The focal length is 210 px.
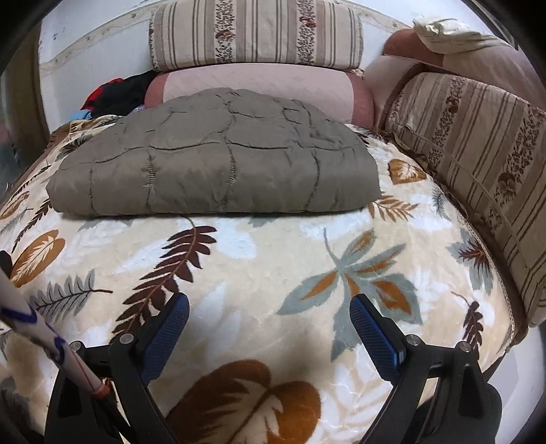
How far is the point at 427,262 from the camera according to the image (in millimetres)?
216

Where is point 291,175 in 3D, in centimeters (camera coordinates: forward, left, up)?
(22.7, -2.4, 6.7)

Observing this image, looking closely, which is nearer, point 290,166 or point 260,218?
point 290,166

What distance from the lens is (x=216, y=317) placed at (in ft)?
0.551

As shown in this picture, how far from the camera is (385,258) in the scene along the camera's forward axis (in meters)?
0.221

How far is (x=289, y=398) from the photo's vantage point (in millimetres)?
127

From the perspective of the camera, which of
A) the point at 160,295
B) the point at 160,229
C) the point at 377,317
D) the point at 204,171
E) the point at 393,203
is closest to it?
the point at 377,317

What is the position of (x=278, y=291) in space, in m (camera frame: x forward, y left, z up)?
(0.193, -0.008, -0.053)

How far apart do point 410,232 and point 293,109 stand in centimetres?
28.6

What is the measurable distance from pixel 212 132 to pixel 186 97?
189mm

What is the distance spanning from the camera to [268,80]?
1.710 ft

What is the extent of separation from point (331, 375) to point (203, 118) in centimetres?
32.6

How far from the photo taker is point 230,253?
0.223 m

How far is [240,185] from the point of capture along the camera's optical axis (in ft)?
0.738

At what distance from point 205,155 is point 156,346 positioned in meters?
0.196

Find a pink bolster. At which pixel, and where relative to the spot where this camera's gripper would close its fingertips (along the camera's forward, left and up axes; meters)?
(259, 85), offset (0.394, 0.034, 0.495)

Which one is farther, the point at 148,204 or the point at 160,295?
the point at 148,204

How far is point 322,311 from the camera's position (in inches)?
7.08
